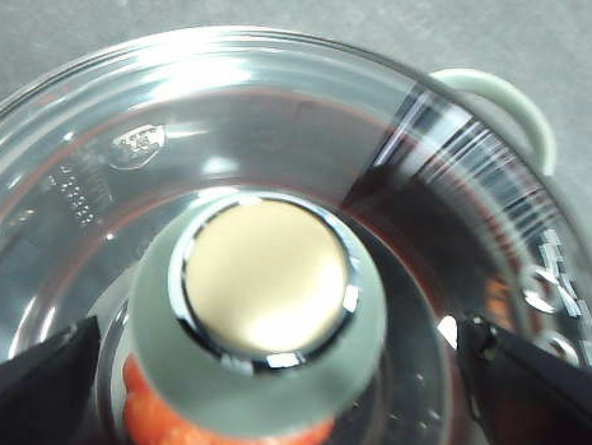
1. So how far away from us is pixel (303, 119) in this picture? Tell me briefly.
247 millimetres, roughly.
2. So how far away from us is the knob @ (259, 315) in this picture? Tell me briefly.
139 millimetres, roughly.
3. So how far away from us is pixel (410, 209) in this picture? Tell me briefly.
257 millimetres, roughly.
4. So how far away from us is pixel (262, 239) in this picture? Tell me briefly.
146 millimetres, roughly.
5. So how far away from us is pixel (360, 344) in this picture? Tell me briefly.
158 millimetres, roughly.
6. So how far away from us is pixel (70, 109) in this picture? Tell me briefly.
216 millimetres, roughly.
7. Less than 150 millimetres between the lens and pixel (406, 293)?
no
